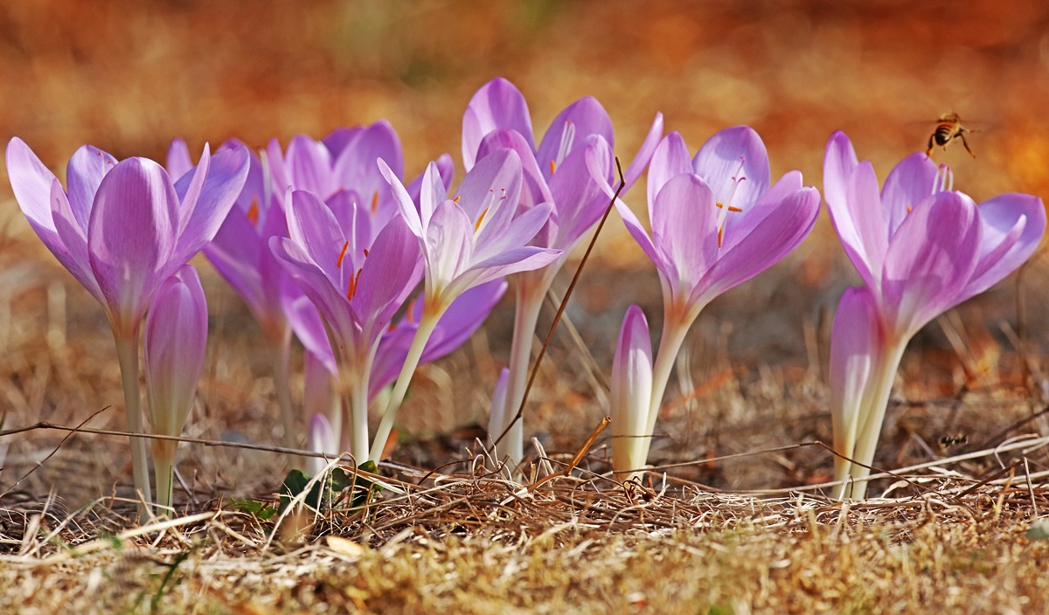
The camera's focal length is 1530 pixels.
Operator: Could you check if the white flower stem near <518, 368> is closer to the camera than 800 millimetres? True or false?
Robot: true
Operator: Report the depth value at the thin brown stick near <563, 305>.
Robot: 43.8 centimetres
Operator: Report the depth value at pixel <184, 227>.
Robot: 40.7 centimetres
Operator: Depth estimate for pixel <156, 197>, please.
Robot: 39.4 centimetres
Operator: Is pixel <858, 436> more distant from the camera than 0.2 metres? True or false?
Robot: true
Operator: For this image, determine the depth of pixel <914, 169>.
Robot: 45.5 centimetres
